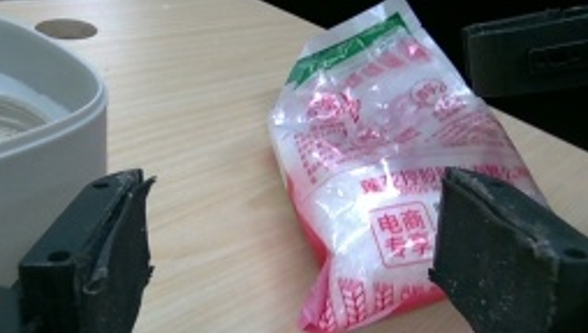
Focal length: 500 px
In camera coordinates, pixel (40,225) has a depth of 8.9 centimetres.
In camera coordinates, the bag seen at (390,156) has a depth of 22.6 centimetres.
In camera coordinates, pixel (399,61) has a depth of 31.4 centimetres.
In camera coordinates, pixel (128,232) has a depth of 8.5 centimetres.
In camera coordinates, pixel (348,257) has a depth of 19.3 centimetres.
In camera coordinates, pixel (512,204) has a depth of 8.8 centimetres.
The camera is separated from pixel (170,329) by 18.9 centimetres.
